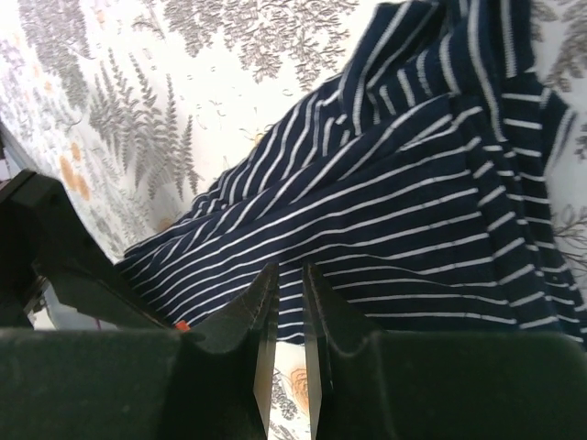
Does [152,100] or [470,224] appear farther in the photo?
[152,100]

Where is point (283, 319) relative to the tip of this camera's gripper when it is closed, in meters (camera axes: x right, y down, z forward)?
(-0.003, 0.026, 0.021)

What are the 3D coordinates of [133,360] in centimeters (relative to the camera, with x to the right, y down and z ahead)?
(-1.5, 1.3, 3.4)

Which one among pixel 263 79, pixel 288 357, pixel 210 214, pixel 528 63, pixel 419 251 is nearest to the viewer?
pixel 528 63

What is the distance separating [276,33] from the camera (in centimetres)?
14.4

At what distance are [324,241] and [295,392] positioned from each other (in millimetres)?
131

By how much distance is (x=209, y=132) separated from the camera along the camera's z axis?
195mm

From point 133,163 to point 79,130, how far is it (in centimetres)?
10.3

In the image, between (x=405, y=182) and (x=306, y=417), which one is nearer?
(x=405, y=182)

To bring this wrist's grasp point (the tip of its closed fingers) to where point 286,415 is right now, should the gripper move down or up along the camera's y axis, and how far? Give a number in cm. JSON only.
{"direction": "down", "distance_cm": 10.8}

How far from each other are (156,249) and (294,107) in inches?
5.06

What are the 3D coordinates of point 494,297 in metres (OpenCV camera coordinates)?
(0.058, 0.021, 0.102)

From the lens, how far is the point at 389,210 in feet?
0.367

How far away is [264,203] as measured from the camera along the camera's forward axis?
0.144 m

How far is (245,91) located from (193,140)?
0.057 m

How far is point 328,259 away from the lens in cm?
13.6

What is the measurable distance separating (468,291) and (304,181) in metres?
0.063

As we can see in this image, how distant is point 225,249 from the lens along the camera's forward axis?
0.173m

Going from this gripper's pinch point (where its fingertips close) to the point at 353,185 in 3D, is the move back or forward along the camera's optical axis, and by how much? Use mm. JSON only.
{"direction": "back", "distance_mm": 34}

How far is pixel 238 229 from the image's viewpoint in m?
0.161

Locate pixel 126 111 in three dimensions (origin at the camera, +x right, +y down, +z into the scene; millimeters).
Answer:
(-119, -80, 253)

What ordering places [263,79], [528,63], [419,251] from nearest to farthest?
1. [528,63]
2. [419,251]
3. [263,79]

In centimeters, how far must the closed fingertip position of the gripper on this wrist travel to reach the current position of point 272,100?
7.4

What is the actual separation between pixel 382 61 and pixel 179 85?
0.137 metres

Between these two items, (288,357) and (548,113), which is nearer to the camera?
(548,113)

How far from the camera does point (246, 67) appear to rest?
0.529 feet

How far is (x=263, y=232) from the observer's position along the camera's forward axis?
0.490 feet
